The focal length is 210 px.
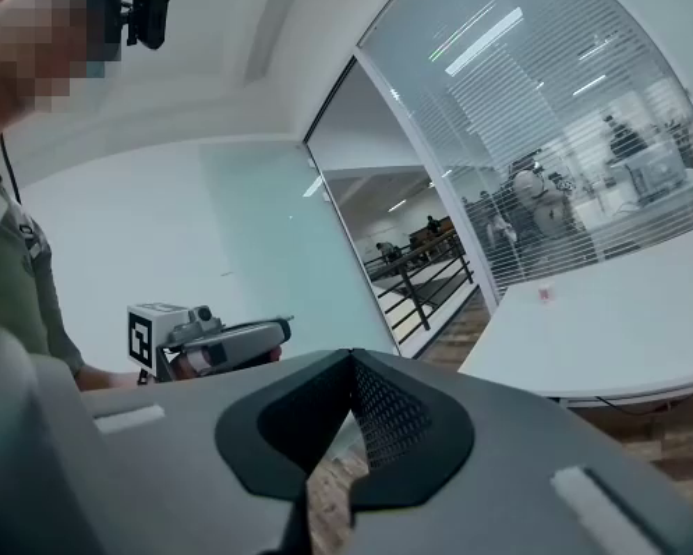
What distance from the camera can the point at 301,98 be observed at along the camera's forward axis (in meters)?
1.374

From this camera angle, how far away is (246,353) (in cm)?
18.2

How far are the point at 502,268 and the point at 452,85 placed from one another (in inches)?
34.53

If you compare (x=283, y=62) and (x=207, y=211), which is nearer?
(x=207, y=211)

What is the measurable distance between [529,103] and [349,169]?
1814 millimetres

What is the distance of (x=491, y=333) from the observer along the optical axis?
58.8 centimetres

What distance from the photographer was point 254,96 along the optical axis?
149.1cm

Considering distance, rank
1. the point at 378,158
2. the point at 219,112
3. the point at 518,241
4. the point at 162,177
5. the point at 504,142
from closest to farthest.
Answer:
the point at 504,142 < the point at 518,241 < the point at 162,177 < the point at 219,112 < the point at 378,158

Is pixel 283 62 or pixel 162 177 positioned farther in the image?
pixel 283 62

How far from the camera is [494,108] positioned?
57.5 cm

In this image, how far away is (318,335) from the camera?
1432 mm

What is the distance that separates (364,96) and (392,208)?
2419 millimetres

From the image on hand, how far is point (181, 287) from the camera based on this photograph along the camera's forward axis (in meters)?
1.042

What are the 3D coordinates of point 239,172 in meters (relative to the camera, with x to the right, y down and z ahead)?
(-0.784, -0.737, 1.310)

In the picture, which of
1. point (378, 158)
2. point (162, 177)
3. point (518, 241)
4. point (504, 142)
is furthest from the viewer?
point (378, 158)

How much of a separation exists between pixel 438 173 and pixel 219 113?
5.908 ft

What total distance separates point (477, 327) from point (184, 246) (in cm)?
260.2

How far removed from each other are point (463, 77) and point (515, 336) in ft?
3.392

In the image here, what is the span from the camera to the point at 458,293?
111.07 inches

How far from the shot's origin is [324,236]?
1.595 m

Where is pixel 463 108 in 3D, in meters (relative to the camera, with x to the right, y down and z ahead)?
(0.513, -0.725, 0.664)

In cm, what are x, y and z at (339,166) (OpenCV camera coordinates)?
(-7.9, -113.9, 198.5)

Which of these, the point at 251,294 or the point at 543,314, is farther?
the point at 251,294
